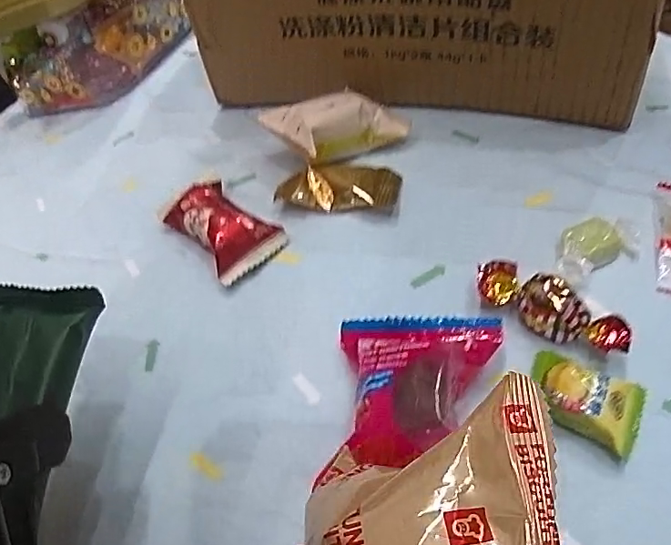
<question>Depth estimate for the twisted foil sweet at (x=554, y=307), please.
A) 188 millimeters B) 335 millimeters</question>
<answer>A)</answer>
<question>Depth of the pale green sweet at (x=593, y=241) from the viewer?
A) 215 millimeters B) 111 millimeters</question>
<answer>A)</answer>
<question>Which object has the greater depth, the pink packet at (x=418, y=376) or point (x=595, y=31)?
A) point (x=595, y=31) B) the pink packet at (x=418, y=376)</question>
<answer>A)</answer>
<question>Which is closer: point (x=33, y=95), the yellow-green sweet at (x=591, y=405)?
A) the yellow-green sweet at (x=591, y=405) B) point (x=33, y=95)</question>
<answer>A)</answer>
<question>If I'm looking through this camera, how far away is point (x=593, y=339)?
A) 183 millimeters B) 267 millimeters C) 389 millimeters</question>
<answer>A)</answer>
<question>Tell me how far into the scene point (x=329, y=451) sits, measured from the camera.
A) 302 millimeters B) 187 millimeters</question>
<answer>B)</answer>
